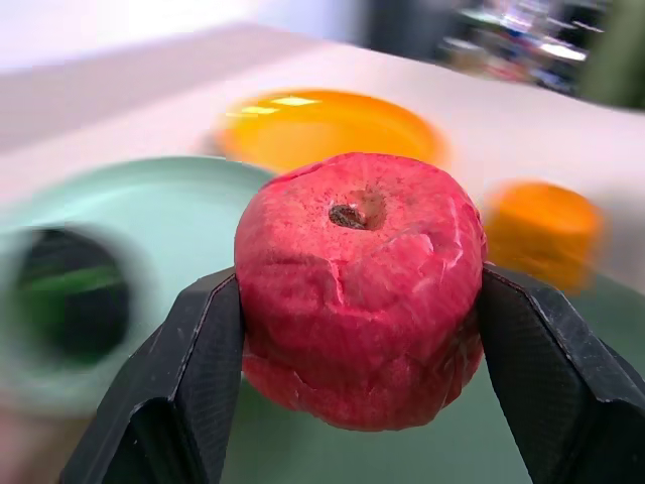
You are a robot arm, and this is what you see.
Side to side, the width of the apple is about 2.1 inches.
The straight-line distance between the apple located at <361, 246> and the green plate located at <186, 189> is 9.1 inches.
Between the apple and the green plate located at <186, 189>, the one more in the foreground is the apple.
